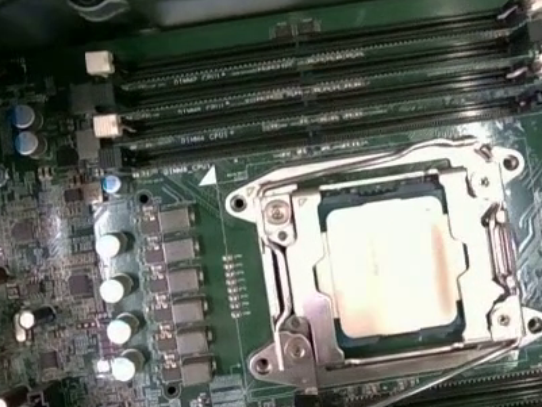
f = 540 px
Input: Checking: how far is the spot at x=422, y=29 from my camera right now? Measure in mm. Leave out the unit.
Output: 180
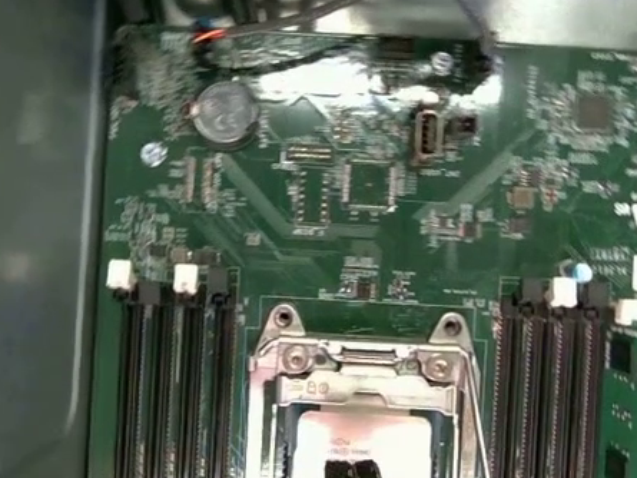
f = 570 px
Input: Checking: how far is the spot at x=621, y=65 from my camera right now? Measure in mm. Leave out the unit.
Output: 191
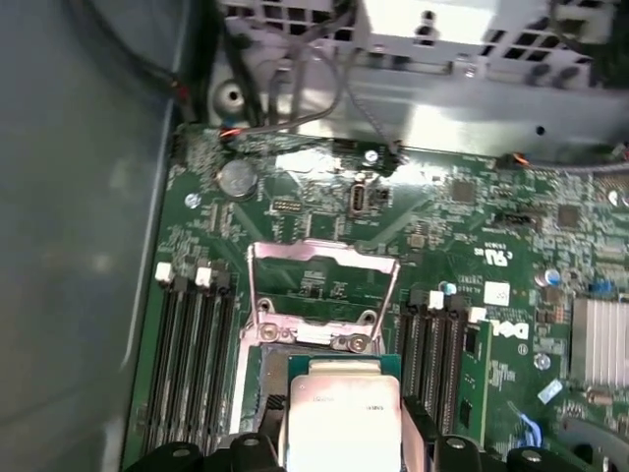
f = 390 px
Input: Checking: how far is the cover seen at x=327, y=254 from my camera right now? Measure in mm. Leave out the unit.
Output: 157
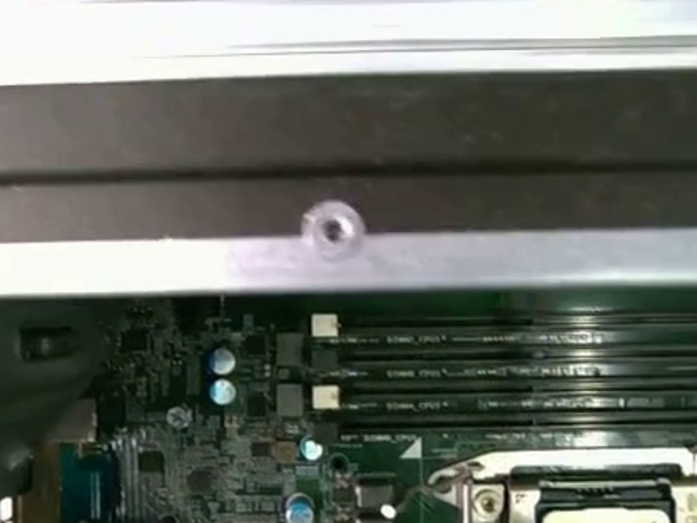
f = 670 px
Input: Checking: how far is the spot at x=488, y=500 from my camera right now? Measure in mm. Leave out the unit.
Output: 196
